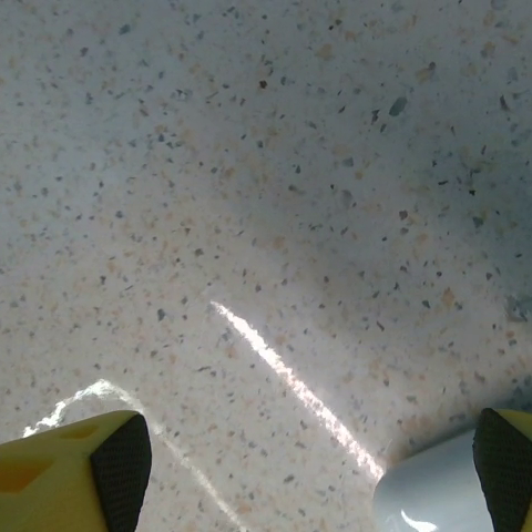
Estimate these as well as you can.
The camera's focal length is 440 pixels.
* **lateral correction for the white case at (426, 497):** Right
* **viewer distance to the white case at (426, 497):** 13cm
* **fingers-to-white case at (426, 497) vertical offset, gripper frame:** Down by 4cm
